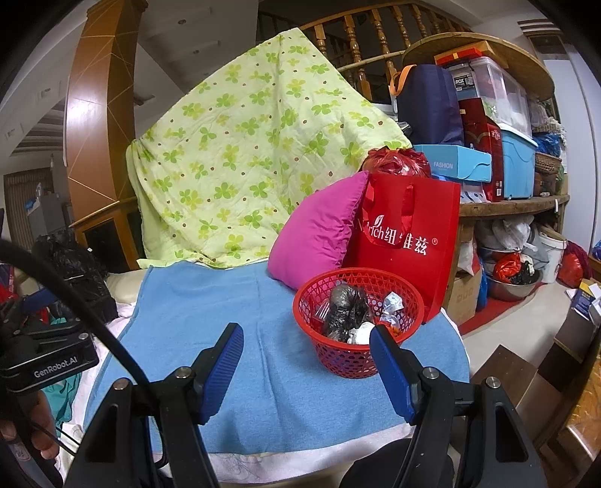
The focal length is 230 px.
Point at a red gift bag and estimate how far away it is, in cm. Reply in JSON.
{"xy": [408, 219], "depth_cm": 47.7}
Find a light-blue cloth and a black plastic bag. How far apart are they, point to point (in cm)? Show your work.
Light-blue cloth: pixel (282, 404), depth ≈ 35.8 cm
Black plastic bag: pixel (349, 311), depth ≈ 36.8 cm
Gap across the image ≈ 20.7 cm
Depth gap = 36.8 - 35.8 = 1.0 cm
Distance = sqrt(gap across the image^2 + depth gap^2) = sqrt(20.7^2 + 1.0^2) = 20.7 cm
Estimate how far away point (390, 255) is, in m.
0.54
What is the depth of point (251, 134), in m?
1.09
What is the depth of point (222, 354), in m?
0.09
